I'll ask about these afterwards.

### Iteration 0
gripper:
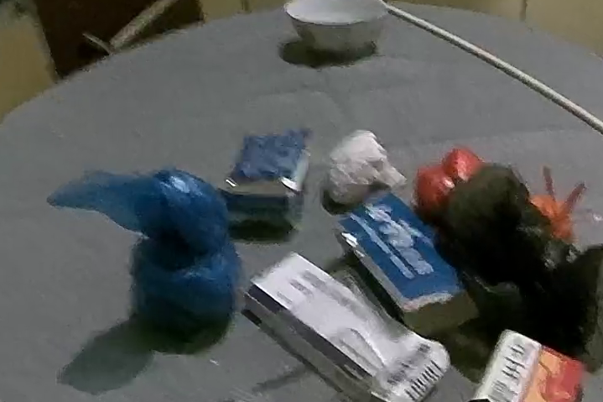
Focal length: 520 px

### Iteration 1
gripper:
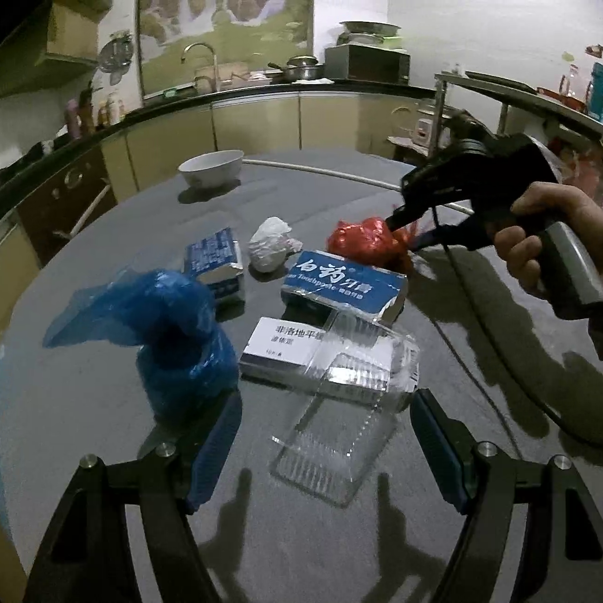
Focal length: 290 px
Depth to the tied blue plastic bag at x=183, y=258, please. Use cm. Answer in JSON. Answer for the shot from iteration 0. {"result_cm": 28.7}
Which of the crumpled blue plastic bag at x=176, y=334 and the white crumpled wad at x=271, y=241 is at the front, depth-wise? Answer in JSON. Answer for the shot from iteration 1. {"result": "crumpled blue plastic bag"}
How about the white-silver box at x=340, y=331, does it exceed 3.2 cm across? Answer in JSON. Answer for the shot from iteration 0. {"result": true}
